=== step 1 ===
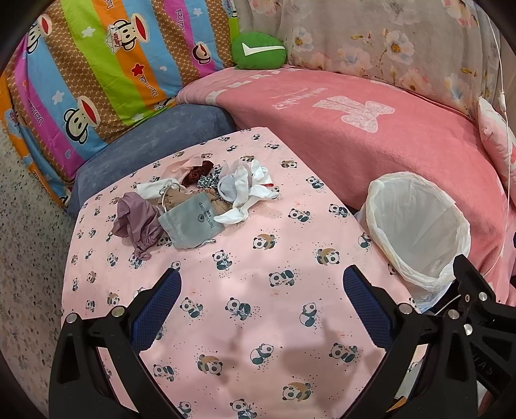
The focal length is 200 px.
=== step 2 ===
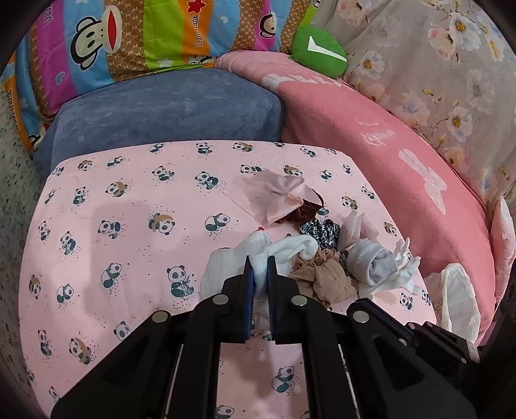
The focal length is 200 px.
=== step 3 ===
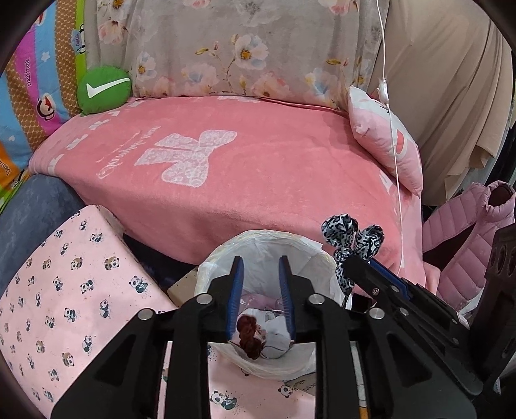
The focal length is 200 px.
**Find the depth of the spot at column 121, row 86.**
71.8 centimetres

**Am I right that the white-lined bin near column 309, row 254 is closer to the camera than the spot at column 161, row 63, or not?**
Yes

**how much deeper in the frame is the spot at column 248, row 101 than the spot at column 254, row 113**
10.5 centimetres

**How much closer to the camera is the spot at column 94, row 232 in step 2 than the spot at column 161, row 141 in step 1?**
44.8 centimetres

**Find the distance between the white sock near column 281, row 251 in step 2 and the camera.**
13.0 centimetres

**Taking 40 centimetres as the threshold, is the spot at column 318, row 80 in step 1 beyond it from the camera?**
Yes

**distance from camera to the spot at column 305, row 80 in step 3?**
69.0 centimetres

